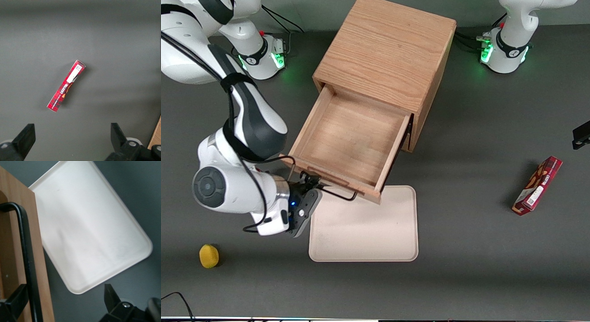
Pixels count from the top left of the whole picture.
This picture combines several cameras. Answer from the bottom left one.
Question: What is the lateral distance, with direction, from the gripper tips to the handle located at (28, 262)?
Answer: Left 0.04 m

